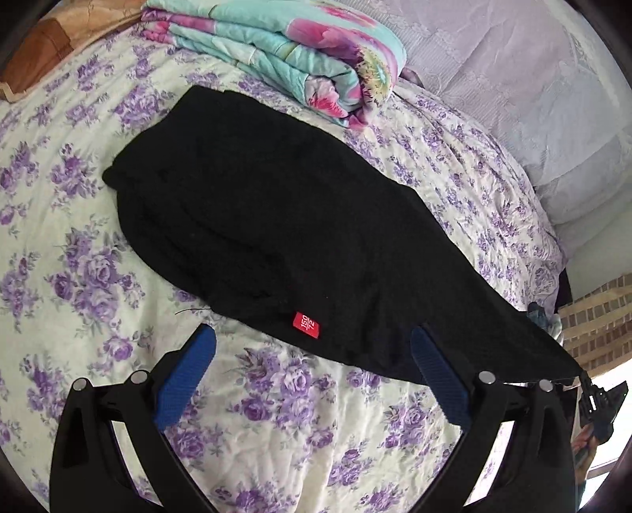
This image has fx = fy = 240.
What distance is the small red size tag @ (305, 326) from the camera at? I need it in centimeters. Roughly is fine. Roughly 16 cm.
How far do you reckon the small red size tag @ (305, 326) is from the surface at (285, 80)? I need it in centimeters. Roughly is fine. Roughly 29 cm.
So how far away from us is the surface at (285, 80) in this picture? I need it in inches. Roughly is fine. Roughly 10 in.
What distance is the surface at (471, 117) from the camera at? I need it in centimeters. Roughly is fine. Roughly 48 cm.
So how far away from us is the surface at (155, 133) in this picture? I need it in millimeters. Roughly 143 mm.
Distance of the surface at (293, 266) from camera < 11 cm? No.
